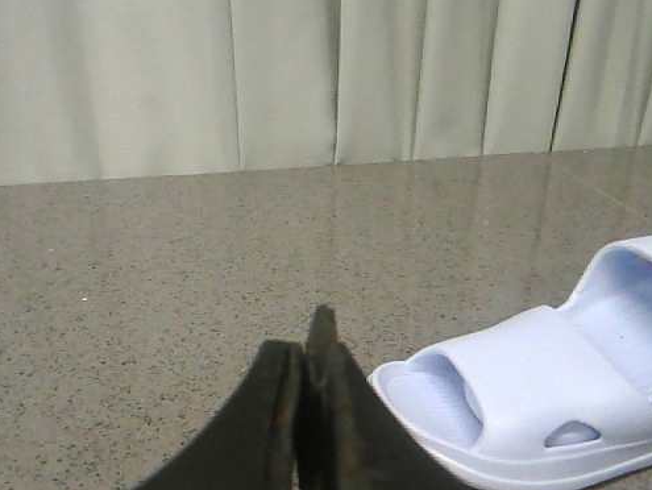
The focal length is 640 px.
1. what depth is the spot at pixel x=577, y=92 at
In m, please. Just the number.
0.832
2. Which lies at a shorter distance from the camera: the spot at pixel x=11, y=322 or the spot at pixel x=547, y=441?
spot at pixel x=547, y=441
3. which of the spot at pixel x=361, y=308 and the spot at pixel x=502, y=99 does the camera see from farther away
spot at pixel x=502, y=99
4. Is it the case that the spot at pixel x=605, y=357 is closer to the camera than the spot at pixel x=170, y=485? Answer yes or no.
No
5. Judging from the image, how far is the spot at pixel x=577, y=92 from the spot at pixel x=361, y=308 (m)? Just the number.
0.501
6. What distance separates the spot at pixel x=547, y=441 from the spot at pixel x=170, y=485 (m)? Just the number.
0.306
